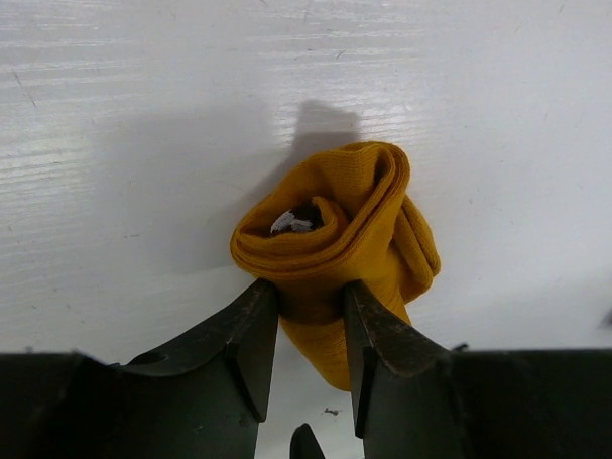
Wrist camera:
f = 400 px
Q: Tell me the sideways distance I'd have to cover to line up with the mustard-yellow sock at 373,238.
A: 0.022 meters right.
